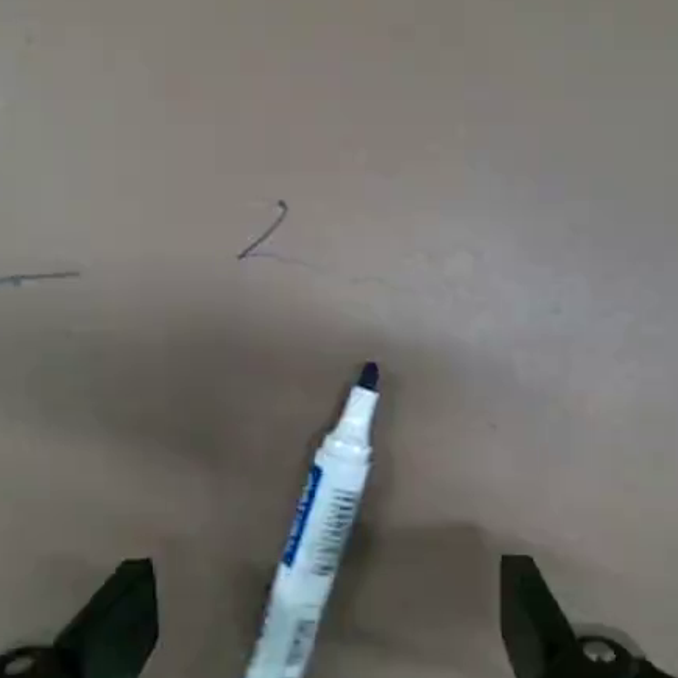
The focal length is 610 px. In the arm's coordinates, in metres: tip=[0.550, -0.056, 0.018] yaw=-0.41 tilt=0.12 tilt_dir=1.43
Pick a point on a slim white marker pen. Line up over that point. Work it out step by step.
Slim white marker pen: pixel (310, 574)
Where the gripper would land: (335, 555)
Gap right in the picture ≈ -0.007 m
Gap up in the picture ≈ -0.005 m
Picture right, in the arm's axes = (cos(yaw), sin(yaw)) = (cos(-0.41), sin(-0.41)) = (0.917, -0.399)
Picture up, in the arm's axes = (-sin(yaw), cos(yaw)) = (0.399, 0.917)
Move = gap right × picture right + gap up × picture up = -0.007 × (0.917, -0.399) + (-0.005) × (0.399, 0.917) = (-0.008, -0.002) m
New position = tip + move = (0.550, -0.056) + (-0.008, -0.002) = (0.542, -0.058) m
Distance to move = √((-0.008)² + (-0.002)²) = 0.008 m
Lined up to begin with (within 0.02 m)? 0.008 < 0.02, so yes
